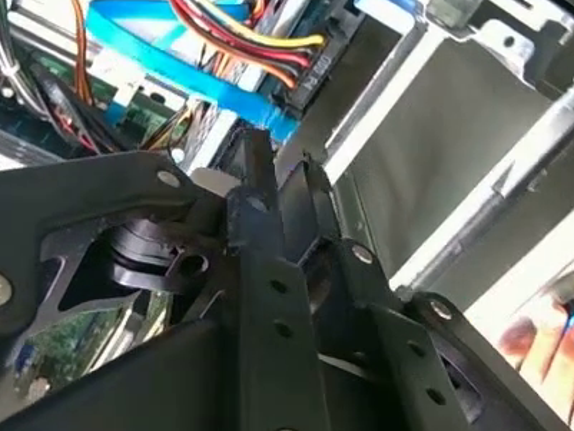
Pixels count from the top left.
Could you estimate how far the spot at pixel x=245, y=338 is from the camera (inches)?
The camera is 3 inches from the spot at pixel x=245, y=338.
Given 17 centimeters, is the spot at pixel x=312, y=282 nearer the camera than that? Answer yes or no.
Yes.
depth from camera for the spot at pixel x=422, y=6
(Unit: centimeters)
About 16 centimeters.
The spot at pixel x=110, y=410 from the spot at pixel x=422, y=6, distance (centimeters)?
Estimated: 14 centimeters.
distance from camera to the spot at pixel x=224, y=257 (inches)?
Its depth is about 4 inches.
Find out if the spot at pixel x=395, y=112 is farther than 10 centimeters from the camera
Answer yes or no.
Yes.
